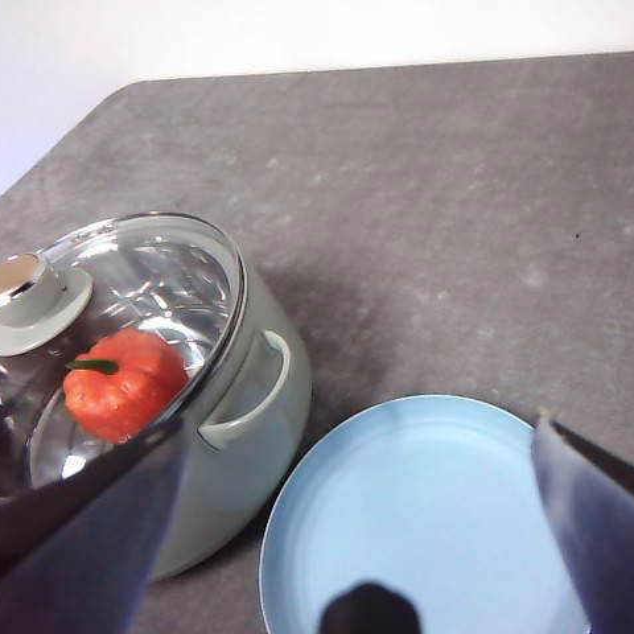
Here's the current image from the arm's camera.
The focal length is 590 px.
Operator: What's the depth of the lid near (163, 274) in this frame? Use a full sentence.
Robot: The image puts the lid near (163, 274) at a depth of 47.2cm.
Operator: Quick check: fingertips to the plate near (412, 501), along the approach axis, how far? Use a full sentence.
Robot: Depth-wise, along the approach, the plate near (412, 501) lies in front of the fingers by 20.5cm.
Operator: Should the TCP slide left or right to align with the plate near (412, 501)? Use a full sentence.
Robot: Relative to my fingers, the plate near (412, 501) is on my right.
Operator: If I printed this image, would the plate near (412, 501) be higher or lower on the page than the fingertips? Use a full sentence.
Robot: The plate near (412, 501) is lower in the image.
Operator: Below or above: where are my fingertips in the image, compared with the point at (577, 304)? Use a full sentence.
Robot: In the image, the fingertips are below the point at (577, 304).
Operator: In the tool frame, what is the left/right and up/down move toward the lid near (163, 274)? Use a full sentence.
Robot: To center the lid near (163, 274) on the tool axis, the gripper moves 15.5cm left and 6.8cm down.
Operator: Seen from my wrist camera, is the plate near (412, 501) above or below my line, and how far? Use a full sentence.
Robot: The gripper-frame vertical offset from the gripper line to the plate near (412, 501) comes out to 18.3cm down.
